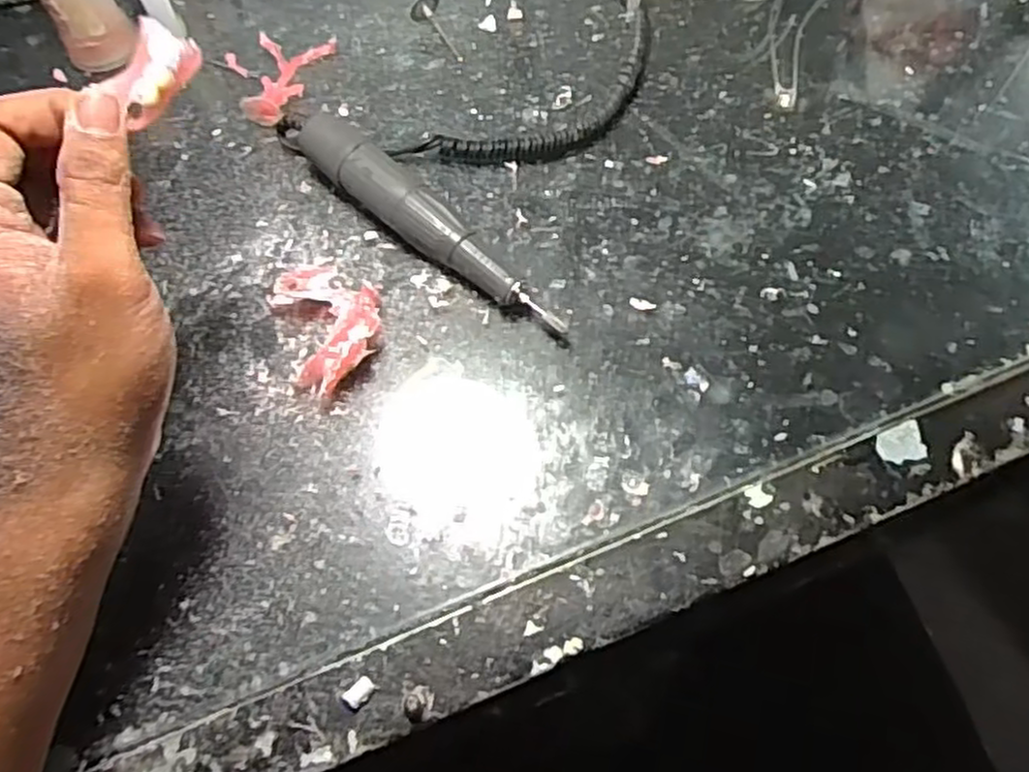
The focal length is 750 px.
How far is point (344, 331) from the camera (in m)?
0.342
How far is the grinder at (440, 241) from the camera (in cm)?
36.7
